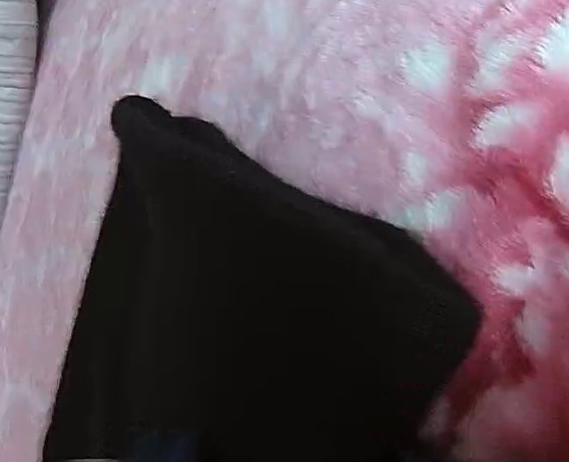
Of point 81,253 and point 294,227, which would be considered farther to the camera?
point 81,253

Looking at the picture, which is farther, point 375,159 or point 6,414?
point 6,414

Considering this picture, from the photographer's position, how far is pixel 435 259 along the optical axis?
152 mm

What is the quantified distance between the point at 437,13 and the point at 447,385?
0.105 meters

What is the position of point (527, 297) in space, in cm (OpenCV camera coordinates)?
(5.4, 1.4, 13.9)

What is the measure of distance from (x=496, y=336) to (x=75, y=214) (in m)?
0.443

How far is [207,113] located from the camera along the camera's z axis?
304 millimetres

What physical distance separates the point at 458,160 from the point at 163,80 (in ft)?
0.861

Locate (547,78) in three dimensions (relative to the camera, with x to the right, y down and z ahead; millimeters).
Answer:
(62, -37, 143)

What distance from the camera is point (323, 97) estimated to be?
0.223 metres

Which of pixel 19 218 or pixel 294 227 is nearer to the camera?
pixel 294 227

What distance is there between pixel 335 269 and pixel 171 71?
9.84 inches

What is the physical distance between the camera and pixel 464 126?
0.533 feet

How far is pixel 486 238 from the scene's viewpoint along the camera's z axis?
0.150 metres

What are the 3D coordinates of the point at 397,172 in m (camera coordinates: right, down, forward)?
(0.031, -0.016, 0.179)

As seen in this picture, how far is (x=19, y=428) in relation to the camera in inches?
23.19

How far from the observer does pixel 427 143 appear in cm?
17.3

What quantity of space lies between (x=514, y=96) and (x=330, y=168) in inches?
2.62

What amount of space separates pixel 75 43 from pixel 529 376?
63.5 centimetres

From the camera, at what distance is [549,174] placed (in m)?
0.139

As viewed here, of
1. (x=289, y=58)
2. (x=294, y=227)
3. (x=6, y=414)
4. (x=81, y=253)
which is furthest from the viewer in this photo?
(x=6, y=414)

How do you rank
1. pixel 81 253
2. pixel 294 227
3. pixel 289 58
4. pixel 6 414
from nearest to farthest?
pixel 294 227 < pixel 289 58 < pixel 81 253 < pixel 6 414

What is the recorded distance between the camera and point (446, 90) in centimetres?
17.1
